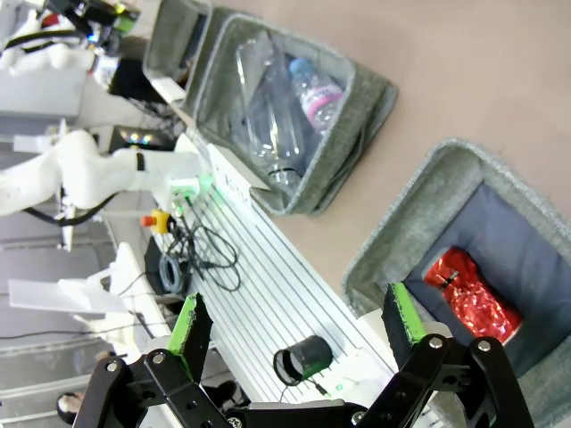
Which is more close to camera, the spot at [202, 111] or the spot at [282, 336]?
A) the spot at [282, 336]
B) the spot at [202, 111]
B

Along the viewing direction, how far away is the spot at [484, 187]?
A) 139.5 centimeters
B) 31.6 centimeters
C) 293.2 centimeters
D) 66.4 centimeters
B

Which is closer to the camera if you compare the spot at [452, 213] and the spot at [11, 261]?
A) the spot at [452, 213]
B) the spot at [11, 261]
A

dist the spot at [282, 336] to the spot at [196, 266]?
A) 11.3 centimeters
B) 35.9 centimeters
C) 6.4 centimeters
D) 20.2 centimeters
B

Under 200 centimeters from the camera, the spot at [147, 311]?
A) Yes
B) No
A

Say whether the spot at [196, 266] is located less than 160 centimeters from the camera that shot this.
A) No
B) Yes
B

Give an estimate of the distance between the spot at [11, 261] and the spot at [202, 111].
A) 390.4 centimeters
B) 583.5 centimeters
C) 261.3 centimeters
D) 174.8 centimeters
A

